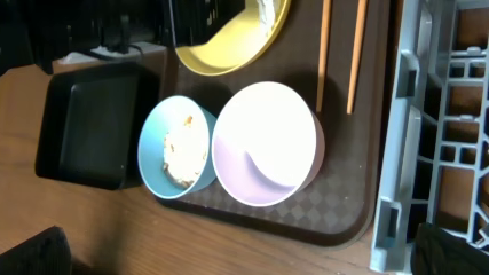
What's the image-vertical offset of the wooden chopstick at pixel (360, 9) from the gripper's line in the wrist camera? Answer: Up: 0.8 in
Distance the end effector must still advance to come level with the wooden chopstick at pixel (360, 9)? Answer: 11.8 in
Does the wooden chopstick at pixel (360, 9) lie left or right of the jaws? Answer: Right
